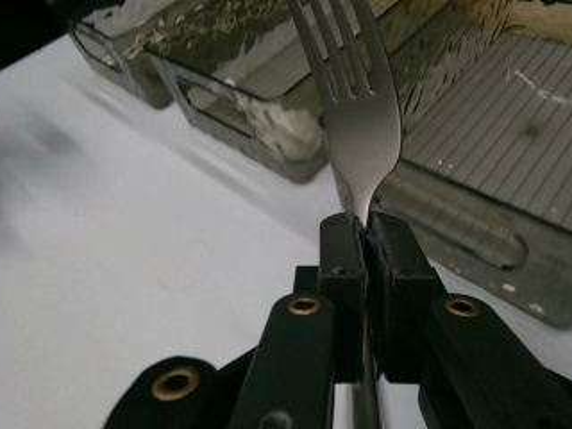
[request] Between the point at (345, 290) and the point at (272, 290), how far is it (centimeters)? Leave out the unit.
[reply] 16.7
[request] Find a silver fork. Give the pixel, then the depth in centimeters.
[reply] (358, 126), 11.8 centimetres
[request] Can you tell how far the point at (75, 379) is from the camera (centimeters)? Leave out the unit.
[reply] 24.1
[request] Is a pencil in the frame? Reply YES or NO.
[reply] NO
